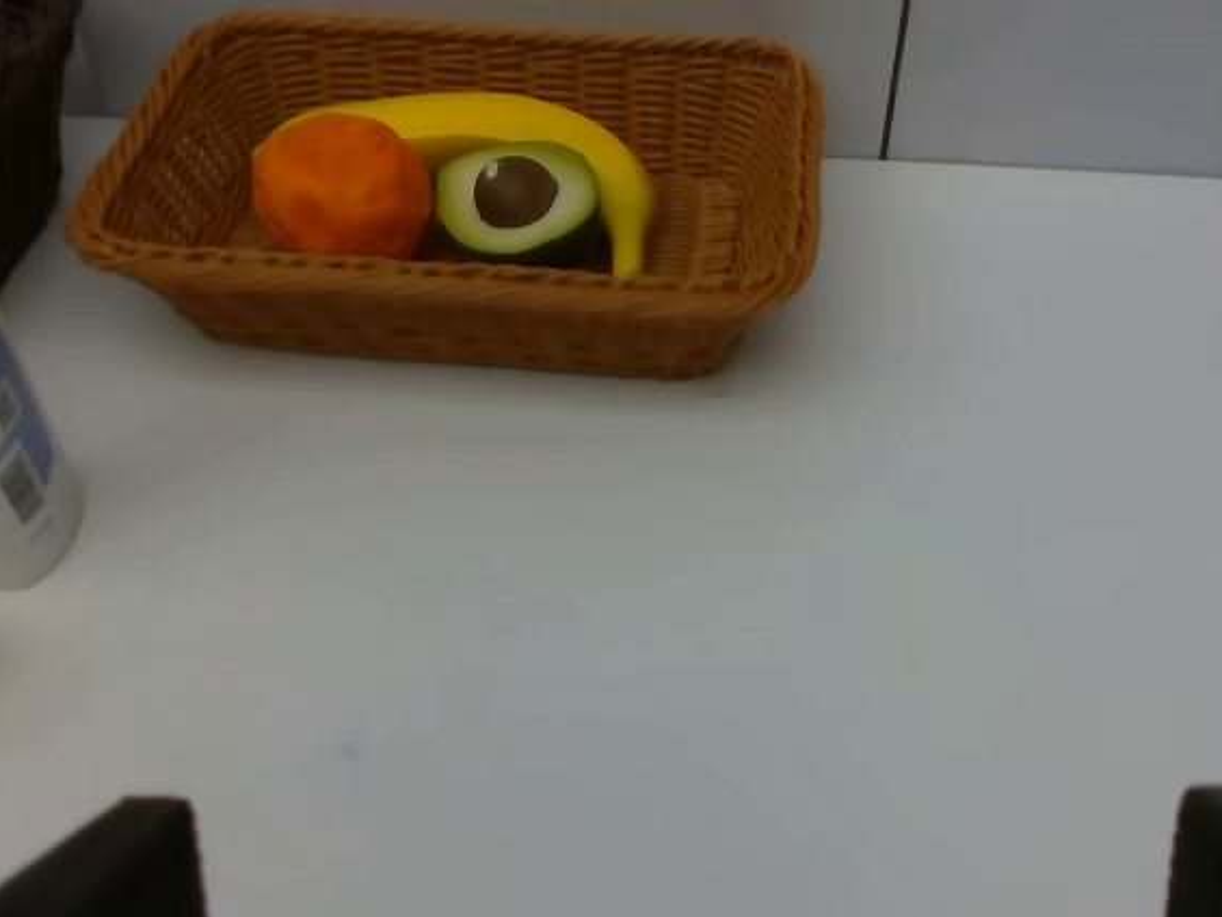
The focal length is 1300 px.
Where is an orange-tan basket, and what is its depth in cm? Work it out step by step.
Location: (483, 334)
Endpoints: (92, 174), (820, 215)
Apparent span = √((820 - 92)² + (215 - 174)²) = 729 px
Real span ≈ 30.1 cm
Distance from the camera = focal length × real span / apparent span = 1300 × 30.1 / 729 = 53.7 cm
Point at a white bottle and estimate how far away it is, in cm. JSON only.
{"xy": [5, 455], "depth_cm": 45.0}
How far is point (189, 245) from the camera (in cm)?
58.5
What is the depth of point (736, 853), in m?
0.41
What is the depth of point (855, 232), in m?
0.64
